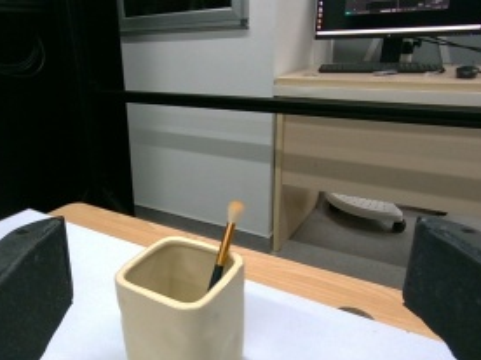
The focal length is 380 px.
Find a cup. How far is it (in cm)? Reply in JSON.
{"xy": [182, 317], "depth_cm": 24.7}
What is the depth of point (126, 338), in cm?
29.3
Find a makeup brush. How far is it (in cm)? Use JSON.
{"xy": [234, 213], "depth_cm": 31.1}
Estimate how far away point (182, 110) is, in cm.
166.2
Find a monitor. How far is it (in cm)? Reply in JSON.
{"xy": [394, 21], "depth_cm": 146.0}
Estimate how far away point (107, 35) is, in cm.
146.1
